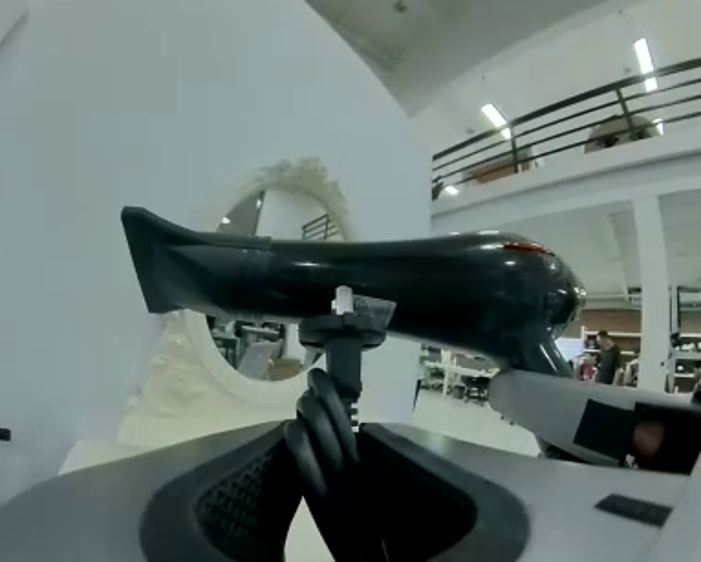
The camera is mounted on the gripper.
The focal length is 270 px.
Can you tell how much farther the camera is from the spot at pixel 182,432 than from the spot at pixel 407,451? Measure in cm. 45.2
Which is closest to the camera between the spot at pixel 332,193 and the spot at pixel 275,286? spot at pixel 275,286
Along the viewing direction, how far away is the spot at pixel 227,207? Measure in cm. 64.7
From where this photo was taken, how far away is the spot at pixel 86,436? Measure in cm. 40.2
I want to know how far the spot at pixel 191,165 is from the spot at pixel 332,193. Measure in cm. 41.1
